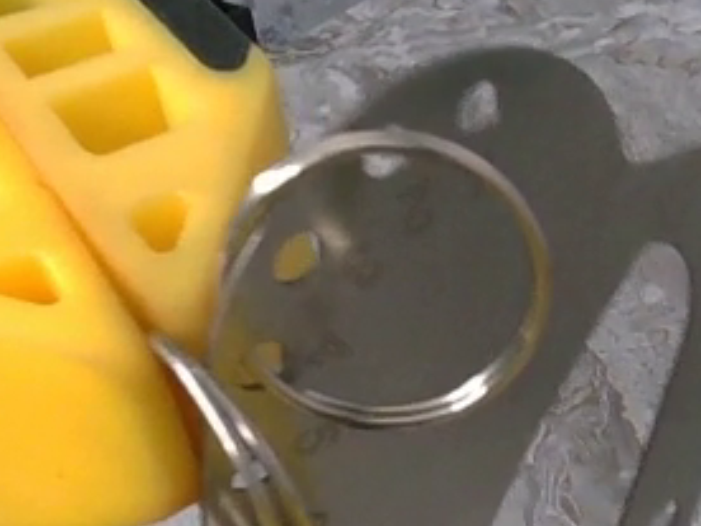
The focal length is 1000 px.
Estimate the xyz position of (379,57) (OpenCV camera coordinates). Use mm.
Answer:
(19, -133, 660)

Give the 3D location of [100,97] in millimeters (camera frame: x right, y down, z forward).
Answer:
(-23, -15, 93)

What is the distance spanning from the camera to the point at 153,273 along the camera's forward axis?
7.6cm

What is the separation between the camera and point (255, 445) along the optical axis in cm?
7.5

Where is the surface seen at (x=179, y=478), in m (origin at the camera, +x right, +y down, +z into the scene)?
(-0.013, 0.016, 0.075)

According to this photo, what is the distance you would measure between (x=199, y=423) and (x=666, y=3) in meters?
0.588

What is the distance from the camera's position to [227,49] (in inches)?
3.83

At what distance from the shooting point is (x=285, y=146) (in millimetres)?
94

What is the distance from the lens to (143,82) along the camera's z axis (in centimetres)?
9.4

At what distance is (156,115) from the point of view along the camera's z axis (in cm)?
9.6

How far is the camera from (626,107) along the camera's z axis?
1.788 ft

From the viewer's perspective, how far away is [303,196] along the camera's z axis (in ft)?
0.288

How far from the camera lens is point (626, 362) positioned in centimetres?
42.5
